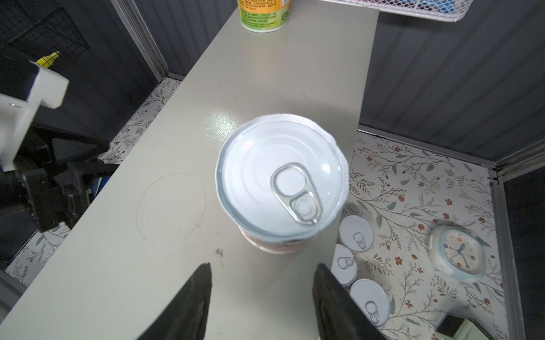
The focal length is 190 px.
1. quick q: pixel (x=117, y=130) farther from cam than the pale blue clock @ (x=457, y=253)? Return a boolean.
True
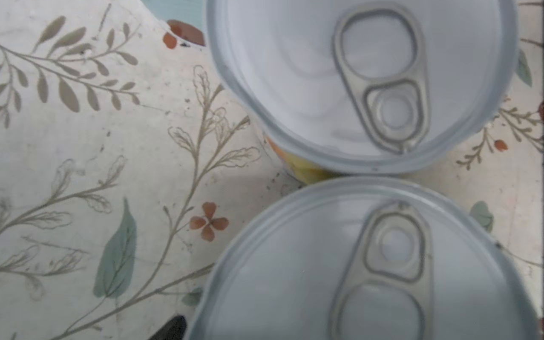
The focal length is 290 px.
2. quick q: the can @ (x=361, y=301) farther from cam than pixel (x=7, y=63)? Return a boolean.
False
